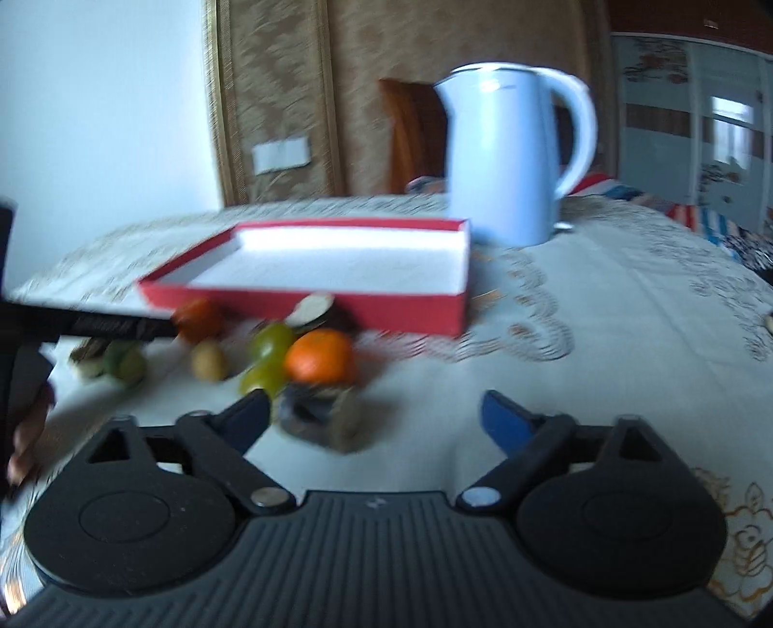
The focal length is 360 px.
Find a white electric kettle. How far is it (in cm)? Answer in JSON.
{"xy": [506, 184], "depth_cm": 40.1}
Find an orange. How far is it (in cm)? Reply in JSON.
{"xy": [320, 358], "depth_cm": 19.7}
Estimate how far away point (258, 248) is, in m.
0.473
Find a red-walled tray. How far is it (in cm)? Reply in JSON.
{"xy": [398, 273], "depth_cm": 35.6}
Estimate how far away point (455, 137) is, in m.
0.427
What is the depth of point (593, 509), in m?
0.046
